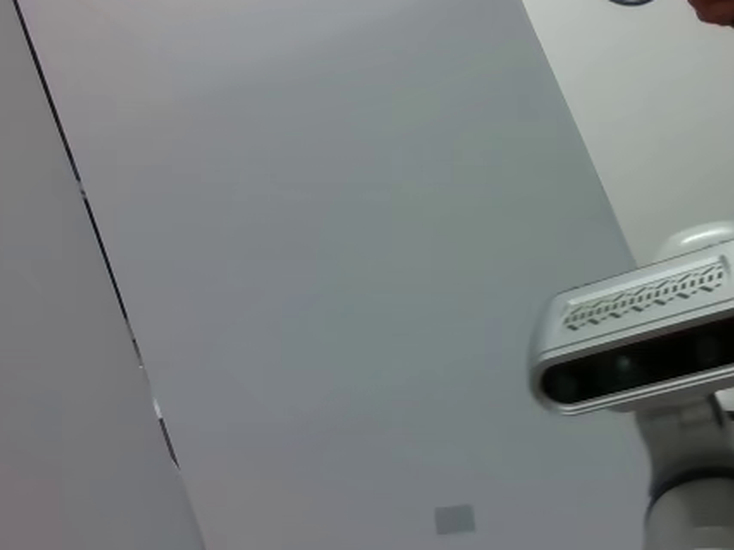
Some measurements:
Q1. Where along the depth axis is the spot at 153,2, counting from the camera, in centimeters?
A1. 88.8 cm.

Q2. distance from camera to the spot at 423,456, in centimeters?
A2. 81.7 cm.

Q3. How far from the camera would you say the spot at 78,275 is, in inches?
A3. 33.1 in.

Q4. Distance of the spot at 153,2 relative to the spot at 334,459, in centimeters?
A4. 41.2 cm.

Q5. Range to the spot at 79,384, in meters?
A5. 0.789 m.

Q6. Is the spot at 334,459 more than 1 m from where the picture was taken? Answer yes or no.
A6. No.

